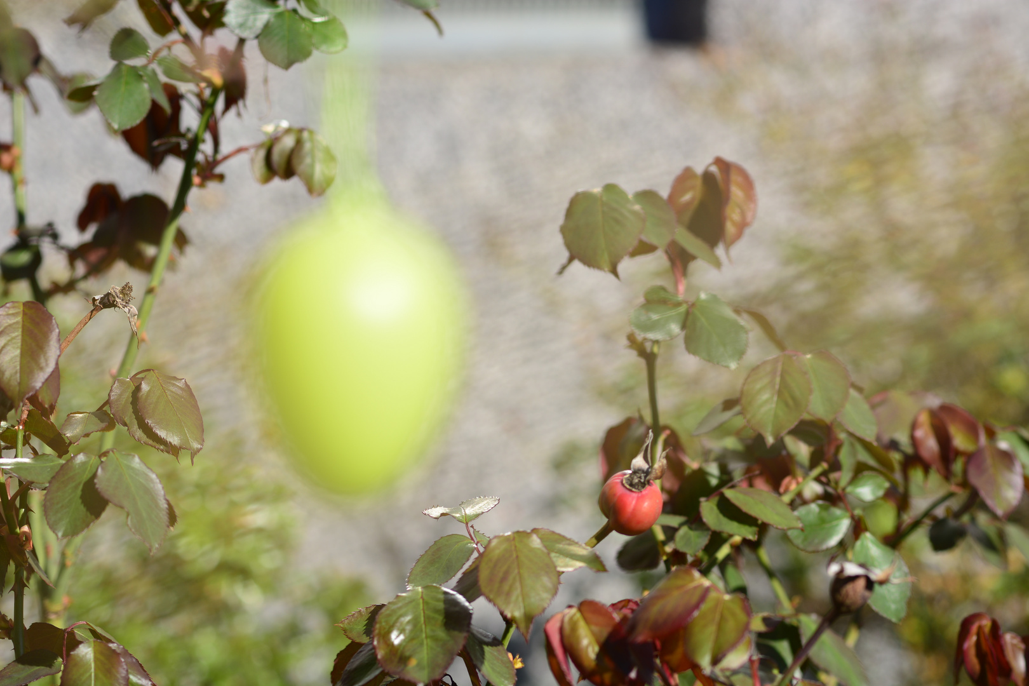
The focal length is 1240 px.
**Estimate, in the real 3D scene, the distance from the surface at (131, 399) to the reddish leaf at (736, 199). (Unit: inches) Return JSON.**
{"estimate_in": 8.9}

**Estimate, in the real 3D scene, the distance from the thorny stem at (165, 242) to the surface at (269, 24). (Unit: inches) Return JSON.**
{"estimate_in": 3.9}

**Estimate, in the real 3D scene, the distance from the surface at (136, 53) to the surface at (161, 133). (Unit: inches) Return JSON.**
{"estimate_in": 2.6}

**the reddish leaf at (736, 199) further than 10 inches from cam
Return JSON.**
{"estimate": true}

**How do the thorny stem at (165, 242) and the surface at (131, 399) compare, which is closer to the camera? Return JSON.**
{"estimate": "surface at (131, 399)"}

